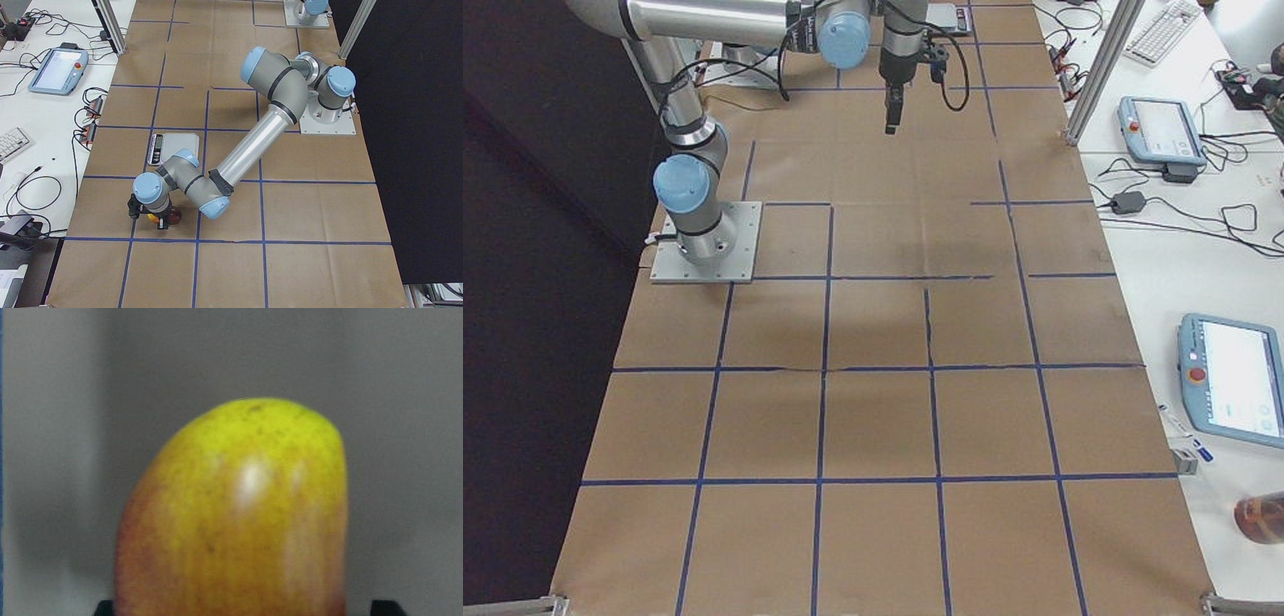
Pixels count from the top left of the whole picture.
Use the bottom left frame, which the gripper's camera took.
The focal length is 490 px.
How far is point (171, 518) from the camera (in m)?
0.124
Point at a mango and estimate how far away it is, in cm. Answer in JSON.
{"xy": [238, 568], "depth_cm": 11.8}
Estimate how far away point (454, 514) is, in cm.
17.0
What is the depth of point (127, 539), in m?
0.133
